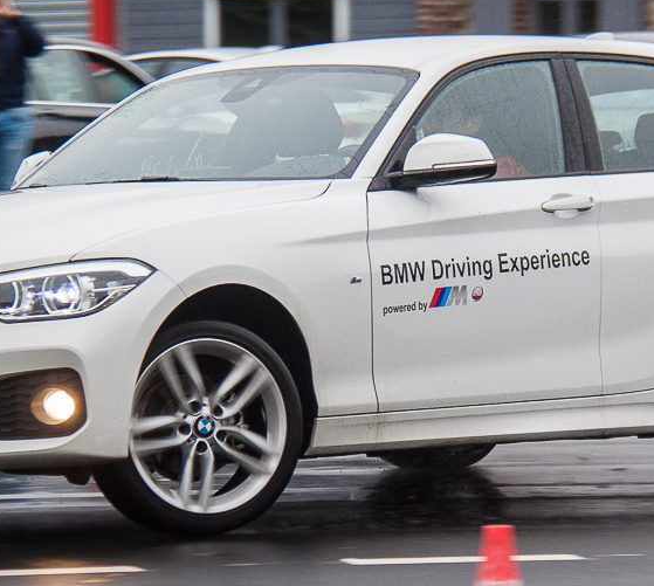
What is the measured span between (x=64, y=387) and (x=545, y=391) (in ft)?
8.41

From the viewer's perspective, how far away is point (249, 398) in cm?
1506

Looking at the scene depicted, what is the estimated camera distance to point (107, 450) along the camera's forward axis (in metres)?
14.4

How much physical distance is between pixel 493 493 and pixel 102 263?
394cm

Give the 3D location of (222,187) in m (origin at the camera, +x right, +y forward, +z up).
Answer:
(-0.34, 15.60, 0.35)

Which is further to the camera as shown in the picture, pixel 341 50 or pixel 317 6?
pixel 317 6

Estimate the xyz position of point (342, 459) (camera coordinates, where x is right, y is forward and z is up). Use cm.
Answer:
(7, 2062, -73)

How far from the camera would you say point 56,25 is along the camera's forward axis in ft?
169

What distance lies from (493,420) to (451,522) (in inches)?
16.9

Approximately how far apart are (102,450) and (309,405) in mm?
1320

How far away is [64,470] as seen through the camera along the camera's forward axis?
47.9 ft

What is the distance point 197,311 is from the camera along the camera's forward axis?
591 inches

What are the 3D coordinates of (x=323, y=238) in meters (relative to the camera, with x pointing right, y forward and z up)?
(-0.01, 15.29, 0.18)

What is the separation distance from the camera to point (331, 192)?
1556 centimetres

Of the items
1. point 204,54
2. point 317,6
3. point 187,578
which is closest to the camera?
point 187,578

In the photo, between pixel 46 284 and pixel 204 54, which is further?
pixel 204 54

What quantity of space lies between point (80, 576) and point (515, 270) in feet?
8.99

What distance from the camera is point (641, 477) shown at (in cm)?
1909

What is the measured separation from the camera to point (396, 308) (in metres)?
15.6

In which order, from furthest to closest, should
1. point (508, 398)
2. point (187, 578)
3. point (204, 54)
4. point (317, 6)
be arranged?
1. point (317, 6)
2. point (204, 54)
3. point (508, 398)
4. point (187, 578)

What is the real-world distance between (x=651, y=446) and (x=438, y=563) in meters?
7.46

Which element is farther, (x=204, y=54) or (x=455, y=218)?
(x=204, y=54)

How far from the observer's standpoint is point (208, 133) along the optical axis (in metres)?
16.7
